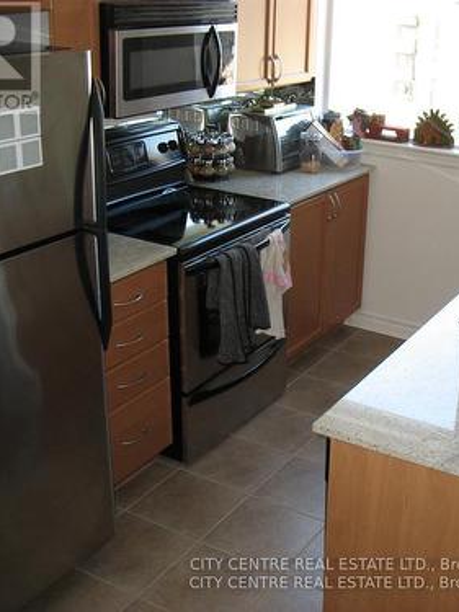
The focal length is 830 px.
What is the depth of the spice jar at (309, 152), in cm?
405.1
